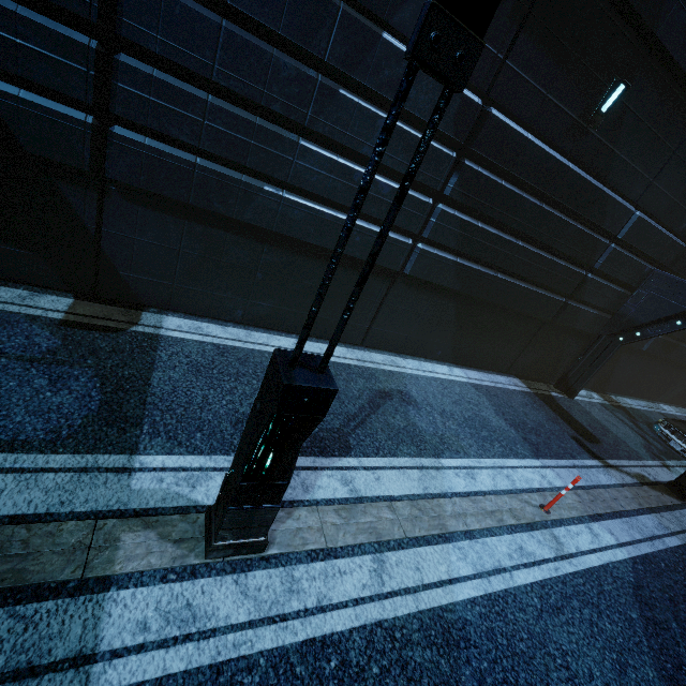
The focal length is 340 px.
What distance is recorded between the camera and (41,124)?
16.0 feet

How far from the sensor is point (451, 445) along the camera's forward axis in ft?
23.6

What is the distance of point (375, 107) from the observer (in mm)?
6070

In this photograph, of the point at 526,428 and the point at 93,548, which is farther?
the point at 526,428

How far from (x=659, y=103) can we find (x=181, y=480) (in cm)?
1233

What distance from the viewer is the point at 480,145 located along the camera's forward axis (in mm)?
6965

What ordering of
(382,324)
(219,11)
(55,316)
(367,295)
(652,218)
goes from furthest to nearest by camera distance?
(652,218) → (382,324) → (367,295) → (55,316) → (219,11)

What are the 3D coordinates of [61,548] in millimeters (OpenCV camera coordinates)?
(-2666, 1945, 3250)

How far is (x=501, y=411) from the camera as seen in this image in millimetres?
9484

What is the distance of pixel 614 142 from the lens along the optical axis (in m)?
8.12

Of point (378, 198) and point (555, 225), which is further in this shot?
point (555, 225)

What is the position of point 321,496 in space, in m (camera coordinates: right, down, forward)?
(-0.31, 2.20, 4.91)

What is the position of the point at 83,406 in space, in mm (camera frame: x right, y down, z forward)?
(-3478, 853, 4590)

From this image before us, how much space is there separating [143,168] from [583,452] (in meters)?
12.0

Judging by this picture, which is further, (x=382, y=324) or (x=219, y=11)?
(x=382, y=324)

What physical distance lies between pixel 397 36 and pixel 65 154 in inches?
224

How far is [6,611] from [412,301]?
836 cm

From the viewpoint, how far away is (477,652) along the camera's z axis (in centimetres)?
396

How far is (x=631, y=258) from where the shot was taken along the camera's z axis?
10.3m

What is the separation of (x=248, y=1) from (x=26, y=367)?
19.6 ft

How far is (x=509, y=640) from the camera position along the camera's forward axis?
13.9 feet

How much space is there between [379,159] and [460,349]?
9362 mm

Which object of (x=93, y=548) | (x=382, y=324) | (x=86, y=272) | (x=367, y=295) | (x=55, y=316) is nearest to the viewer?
(x=93, y=548)
